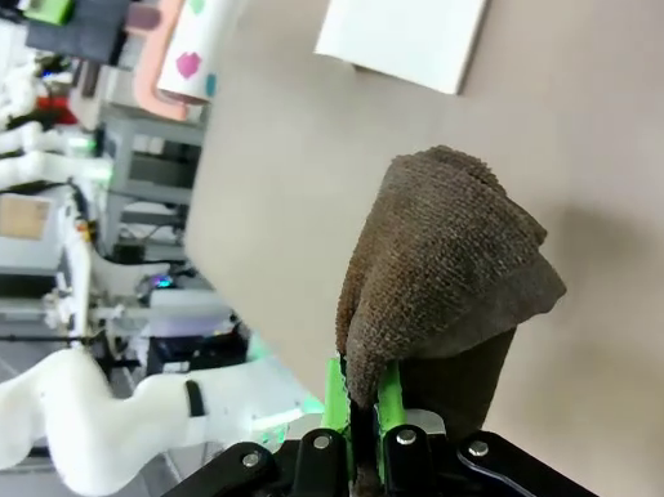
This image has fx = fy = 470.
[request] Tell which is farther away: the cloth at (x=442, y=263) or the spot at (x=87, y=23).
1. the cloth at (x=442, y=263) 2. the spot at (x=87, y=23)
[reply] 2. the spot at (x=87, y=23)
[request] If I'm looking through this camera, how far away is the spot at (x=304, y=43)?
1. 34.4 inches 2. 12.8 inches 3. 21.0 inches 4. 7.8 inches
[reply] 3. 21.0 inches
[request] If I drew a straight line from the spot at (x=450, y=140) to the cloth at (x=442, y=263), how long would it be?
1. 10.7 inches 2. 46.1 inches 3. 28.4 inches 4. 17.5 inches
[reply] 1. 10.7 inches
[request] In this picture, how far from the camera is the spot at (x=551, y=367)?
1. 2.7 inches 2. 11.3 inches 3. 5.5 inches
[reply] 2. 11.3 inches
[request] Camera-wise, the spot at (x=450, y=140) or the spot at (x=114, y=192), which is closer?
1. the spot at (x=450, y=140) 2. the spot at (x=114, y=192)
[reply] 1. the spot at (x=450, y=140)
[request] From where the camera stands, is the spot at (x=423, y=137) or the spot at (x=642, y=265) closer?
1. the spot at (x=423, y=137) 2. the spot at (x=642, y=265)
[reply] 2. the spot at (x=642, y=265)
[request] Taking depth into account, what's the distance between the spot at (x=551, y=367) and the spot at (x=114, y=192)?
1. 42.9 inches 2. 73.6 inches
[reply] 2. 73.6 inches
[request] how far between the spot at (x=304, y=43) and the spot at (x=642, y=265)
1. 31.3 inches 2. 17.6 inches
[reply] 2. 17.6 inches
